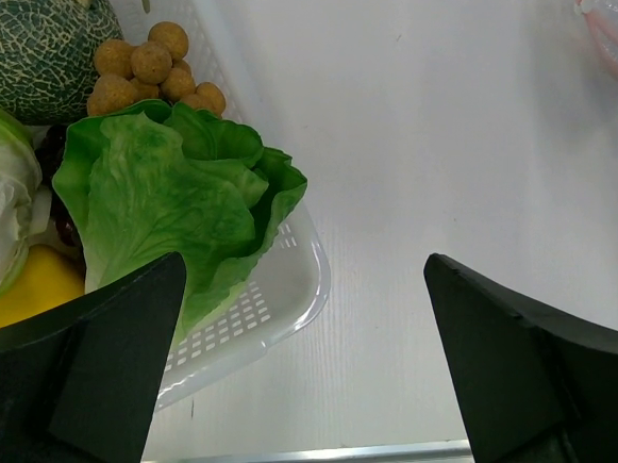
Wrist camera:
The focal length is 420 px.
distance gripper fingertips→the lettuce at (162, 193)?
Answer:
0.091 m.
